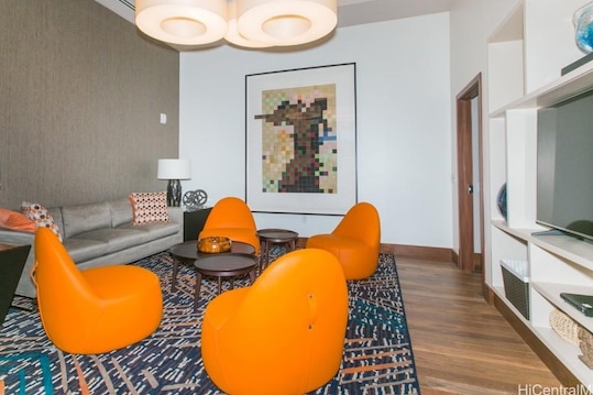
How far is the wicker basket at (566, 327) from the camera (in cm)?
195.4
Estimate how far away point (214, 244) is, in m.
3.02
